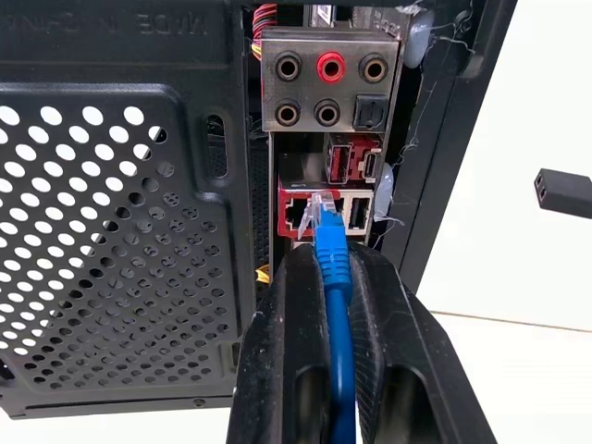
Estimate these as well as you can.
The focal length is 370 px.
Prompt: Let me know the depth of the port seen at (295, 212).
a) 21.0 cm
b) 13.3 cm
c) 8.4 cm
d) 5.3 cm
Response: b

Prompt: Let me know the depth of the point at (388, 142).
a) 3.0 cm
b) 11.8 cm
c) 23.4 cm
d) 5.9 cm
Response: b

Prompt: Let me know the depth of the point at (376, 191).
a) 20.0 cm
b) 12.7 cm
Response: b

